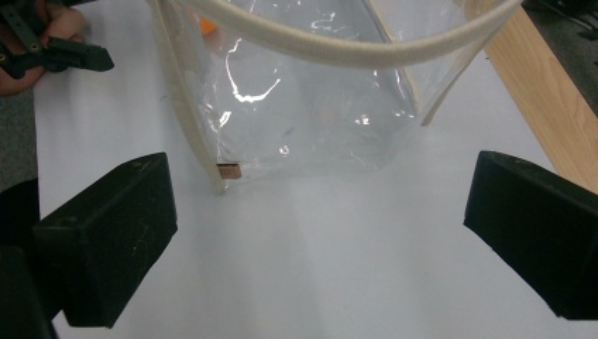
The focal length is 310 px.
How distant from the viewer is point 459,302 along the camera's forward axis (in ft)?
0.88

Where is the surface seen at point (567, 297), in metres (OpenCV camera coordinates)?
(0.058, 0.027, 0.065)

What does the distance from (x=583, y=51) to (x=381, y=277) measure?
56.23 inches

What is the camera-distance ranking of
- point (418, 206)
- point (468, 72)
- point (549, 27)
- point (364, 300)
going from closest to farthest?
point (364, 300) < point (418, 206) < point (468, 72) < point (549, 27)

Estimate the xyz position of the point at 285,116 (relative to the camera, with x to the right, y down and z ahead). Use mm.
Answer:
(-12, -56, 317)

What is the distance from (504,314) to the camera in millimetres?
266

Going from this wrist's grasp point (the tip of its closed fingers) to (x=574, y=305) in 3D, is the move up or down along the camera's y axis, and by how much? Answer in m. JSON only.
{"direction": "down", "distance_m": 0.020}

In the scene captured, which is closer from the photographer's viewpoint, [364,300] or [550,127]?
[364,300]

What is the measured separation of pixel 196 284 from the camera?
0.27 meters

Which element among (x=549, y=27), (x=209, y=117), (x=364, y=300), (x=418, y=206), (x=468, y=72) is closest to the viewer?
(x=364, y=300)

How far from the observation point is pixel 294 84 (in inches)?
12.99

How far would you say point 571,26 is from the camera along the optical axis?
1179mm

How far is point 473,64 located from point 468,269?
0.732 feet

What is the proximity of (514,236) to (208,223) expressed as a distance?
0.824 ft

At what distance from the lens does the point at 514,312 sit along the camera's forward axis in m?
0.27

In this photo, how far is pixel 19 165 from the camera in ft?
3.34

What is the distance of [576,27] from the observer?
117.7cm

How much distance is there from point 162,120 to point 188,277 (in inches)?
6.24

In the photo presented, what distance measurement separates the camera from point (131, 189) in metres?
0.07

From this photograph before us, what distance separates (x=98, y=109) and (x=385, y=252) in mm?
324

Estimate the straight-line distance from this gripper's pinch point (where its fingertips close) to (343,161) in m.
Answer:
0.20

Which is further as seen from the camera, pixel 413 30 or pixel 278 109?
pixel 413 30

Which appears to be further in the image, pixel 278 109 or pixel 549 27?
pixel 549 27

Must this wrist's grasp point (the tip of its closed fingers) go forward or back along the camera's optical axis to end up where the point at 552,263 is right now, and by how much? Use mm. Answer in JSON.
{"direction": "back", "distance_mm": 45}

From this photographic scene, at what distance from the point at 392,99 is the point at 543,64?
209 millimetres

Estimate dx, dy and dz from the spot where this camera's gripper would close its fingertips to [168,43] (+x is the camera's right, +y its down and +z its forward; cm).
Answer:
(-6.4, -6.3, 1.8)

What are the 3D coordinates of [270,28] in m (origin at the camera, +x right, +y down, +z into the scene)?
(-0.009, -0.044, 0.094)
